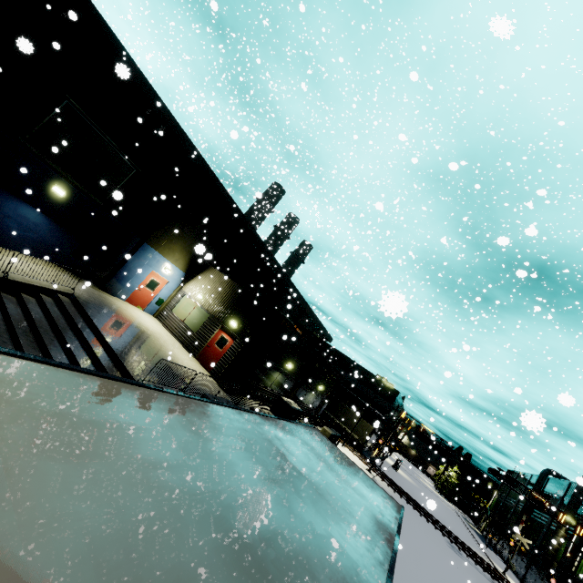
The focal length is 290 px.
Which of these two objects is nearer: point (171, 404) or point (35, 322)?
point (171, 404)

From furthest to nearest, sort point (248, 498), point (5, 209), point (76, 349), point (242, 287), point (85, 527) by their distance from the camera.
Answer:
point (242, 287)
point (5, 209)
point (76, 349)
point (248, 498)
point (85, 527)

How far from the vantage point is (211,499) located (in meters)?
2.10

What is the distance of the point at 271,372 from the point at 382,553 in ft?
50.0

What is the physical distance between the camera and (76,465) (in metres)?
1.56

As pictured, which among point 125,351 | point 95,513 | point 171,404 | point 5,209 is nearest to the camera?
point 95,513

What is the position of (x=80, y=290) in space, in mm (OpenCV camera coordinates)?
(-9783, -63, 13523)

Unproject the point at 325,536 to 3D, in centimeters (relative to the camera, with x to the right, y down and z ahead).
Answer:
(33, 236, 280)

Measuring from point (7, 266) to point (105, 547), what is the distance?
13362mm

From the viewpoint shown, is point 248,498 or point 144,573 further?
point 248,498

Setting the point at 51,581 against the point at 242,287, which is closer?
the point at 51,581

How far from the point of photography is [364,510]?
4434 millimetres

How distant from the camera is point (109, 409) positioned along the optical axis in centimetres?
222

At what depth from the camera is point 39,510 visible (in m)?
1.23

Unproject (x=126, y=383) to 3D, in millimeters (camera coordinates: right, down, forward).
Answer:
(-1564, 866, 2758)

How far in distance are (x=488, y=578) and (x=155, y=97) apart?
4690 centimetres

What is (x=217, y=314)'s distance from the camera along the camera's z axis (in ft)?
58.5

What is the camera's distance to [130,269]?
55.1ft

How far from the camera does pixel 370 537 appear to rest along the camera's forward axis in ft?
11.8

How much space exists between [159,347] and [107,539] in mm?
14051

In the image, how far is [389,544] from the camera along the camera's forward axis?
386 centimetres

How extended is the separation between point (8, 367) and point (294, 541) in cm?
244

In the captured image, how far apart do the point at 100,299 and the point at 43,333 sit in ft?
17.4
